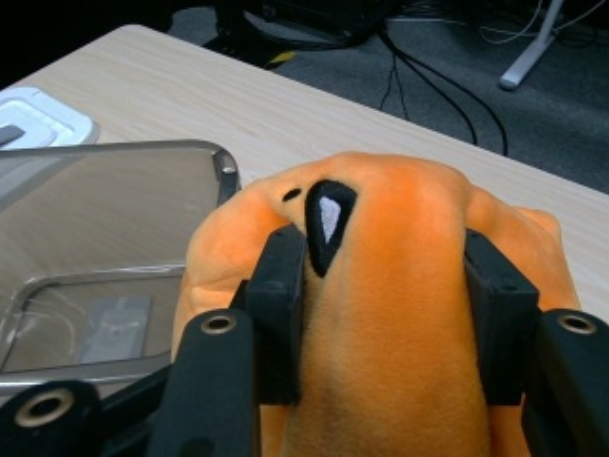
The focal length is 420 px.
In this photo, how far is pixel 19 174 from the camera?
12.27 inches

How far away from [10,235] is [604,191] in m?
1.445

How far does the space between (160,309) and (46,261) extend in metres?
0.120

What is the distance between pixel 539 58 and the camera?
5.367ft

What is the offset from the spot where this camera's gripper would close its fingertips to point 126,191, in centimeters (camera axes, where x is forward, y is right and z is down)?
(21.4, -15.2, -3.5)

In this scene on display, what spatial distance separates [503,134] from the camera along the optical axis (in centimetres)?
138.2

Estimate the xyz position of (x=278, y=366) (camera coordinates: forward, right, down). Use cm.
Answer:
(7.4, -0.4, 2.4)

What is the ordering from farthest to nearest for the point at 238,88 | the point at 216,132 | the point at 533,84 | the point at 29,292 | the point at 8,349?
the point at 533,84 → the point at 238,88 → the point at 216,132 → the point at 29,292 → the point at 8,349

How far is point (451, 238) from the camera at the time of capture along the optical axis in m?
0.084

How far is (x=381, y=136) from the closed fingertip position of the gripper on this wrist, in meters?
0.394

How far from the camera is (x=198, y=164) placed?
0.981 ft

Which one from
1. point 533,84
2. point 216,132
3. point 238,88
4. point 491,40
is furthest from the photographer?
point 491,40

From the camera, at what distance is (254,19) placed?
1.850 m

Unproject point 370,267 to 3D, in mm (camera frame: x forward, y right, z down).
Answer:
(79, 13, 8)

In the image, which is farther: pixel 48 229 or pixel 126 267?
pixel 126 267

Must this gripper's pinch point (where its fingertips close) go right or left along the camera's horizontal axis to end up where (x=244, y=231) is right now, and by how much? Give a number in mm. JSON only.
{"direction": "left", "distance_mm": 34}

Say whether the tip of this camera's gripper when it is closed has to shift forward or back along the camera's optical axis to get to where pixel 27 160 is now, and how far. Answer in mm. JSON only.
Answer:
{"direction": "forward", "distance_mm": 192}

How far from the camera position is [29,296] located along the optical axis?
1.245 feet

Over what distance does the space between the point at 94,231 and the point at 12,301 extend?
100 mm

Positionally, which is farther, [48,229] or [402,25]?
[402,25]

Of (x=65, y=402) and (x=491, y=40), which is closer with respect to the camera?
(x=65, y=402)

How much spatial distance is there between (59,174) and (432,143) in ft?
1.199

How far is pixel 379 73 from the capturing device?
1.642 metres

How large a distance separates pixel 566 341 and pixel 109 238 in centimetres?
36.8

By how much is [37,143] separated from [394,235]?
53.0 centimetres

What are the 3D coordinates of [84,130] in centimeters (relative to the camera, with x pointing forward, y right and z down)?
(49.8, -25.2, -11.3)

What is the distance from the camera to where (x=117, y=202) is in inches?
13.17
